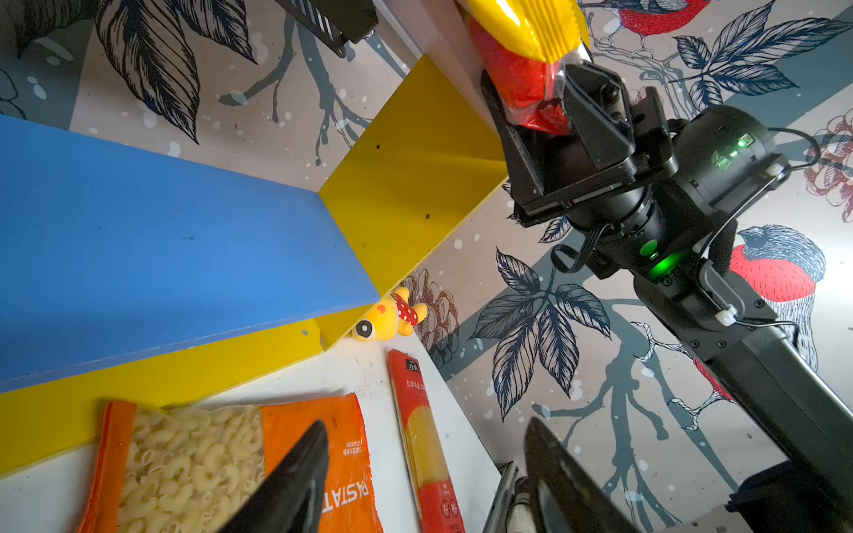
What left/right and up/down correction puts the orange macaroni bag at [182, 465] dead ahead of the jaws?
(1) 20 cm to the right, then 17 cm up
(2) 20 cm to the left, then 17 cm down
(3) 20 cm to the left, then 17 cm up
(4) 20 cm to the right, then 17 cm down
(2) 20 cm to the left, then 17 cm down
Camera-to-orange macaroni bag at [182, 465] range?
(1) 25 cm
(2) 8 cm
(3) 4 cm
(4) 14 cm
(1) 25 cm
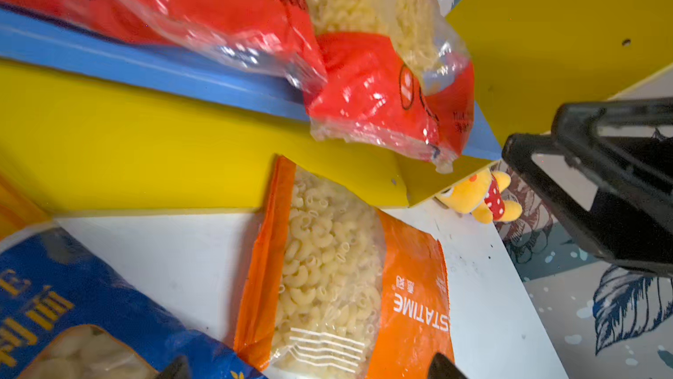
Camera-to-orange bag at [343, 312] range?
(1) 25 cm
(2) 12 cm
(1) 25 cm
